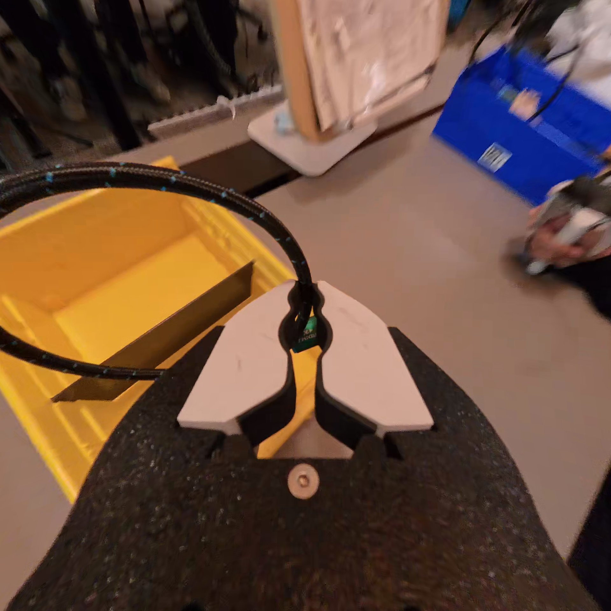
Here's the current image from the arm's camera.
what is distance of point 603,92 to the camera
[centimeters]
roughly 75.2 cm

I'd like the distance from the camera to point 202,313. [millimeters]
roughly 273 mm

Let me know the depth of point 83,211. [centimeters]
roughly 24.7 cm

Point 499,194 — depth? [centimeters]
roughly 49.5 cm

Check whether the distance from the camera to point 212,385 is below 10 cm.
yes

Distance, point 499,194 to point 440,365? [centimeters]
roughly 38.6 cm

